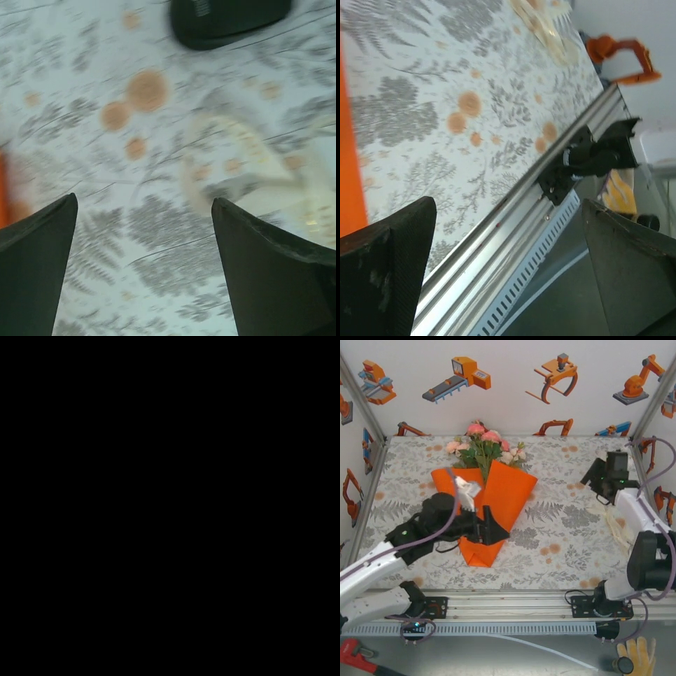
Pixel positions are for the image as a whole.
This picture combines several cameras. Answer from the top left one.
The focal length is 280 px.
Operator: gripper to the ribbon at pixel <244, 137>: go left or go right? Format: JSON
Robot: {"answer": "right"}
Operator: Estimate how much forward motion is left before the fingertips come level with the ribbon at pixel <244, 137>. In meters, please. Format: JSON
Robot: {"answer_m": 0.091}
